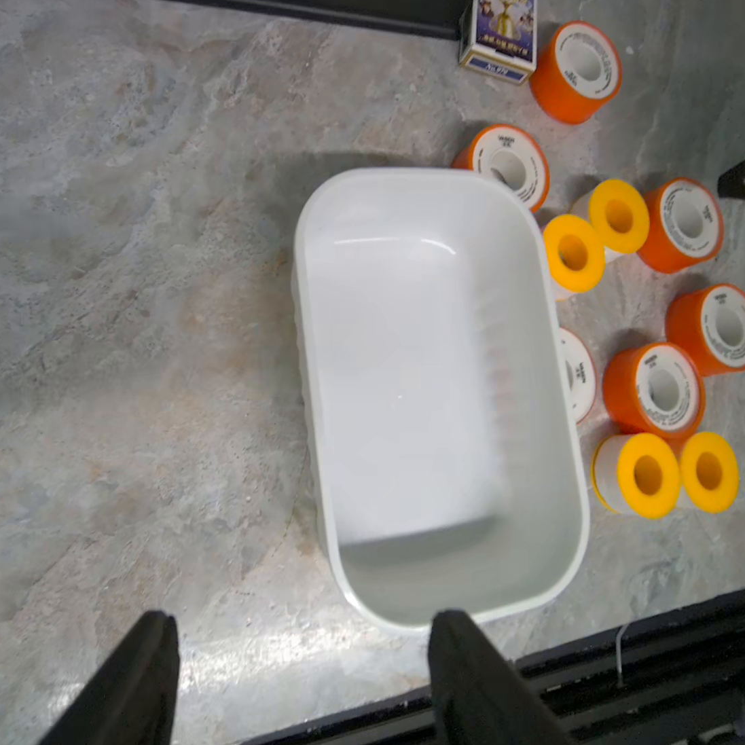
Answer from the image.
Operator: Is the orange roll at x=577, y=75 closer to the left or right edge of the photo?
Robot: right
Operator: In a list sorted by decreasing x-coordinate, would an object exactly at the image centre come after or before the orange roll?
Robot: after
Operator: Sweeping your gaze up the frame from its lower edge, which would you notice first, the orange spool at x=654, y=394 or the orange roll?
Robot: the orange spool
Operator: Sorting the orange spool and the orange roll by pixel row counted from the top, smallest first, which ends up first in the list: the orange spool or the orange roll?
Robot: the orange roll
